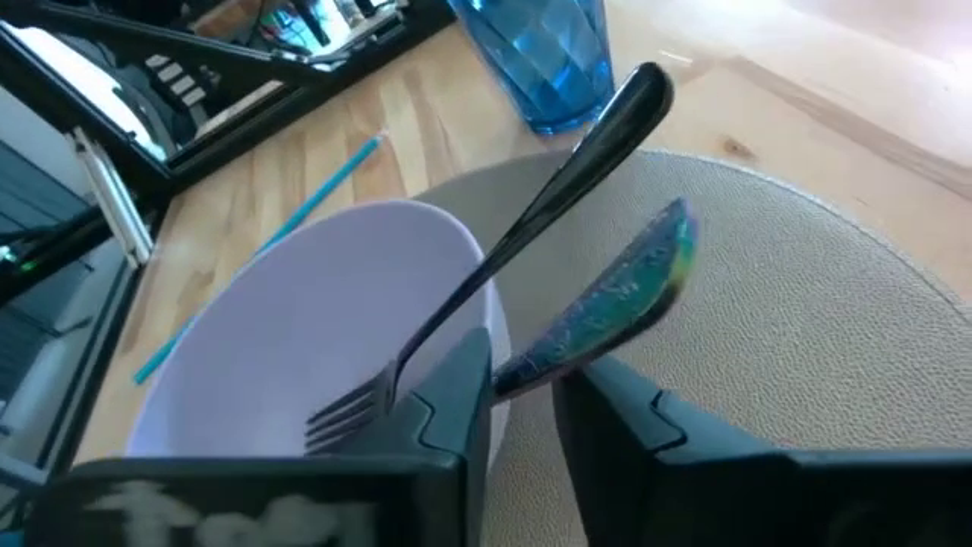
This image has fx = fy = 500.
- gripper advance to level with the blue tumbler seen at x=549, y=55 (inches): 8
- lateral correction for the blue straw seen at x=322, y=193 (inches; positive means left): 6
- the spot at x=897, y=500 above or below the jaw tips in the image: below
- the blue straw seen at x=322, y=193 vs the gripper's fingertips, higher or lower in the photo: higher
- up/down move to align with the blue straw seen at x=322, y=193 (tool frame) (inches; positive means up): -1
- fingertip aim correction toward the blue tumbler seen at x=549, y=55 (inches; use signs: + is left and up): -1, 3
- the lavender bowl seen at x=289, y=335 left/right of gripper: left
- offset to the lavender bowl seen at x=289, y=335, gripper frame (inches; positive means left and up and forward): 4, -2, 4
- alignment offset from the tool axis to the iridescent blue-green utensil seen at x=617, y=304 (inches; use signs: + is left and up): 0, 1
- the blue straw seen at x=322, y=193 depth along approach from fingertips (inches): 12
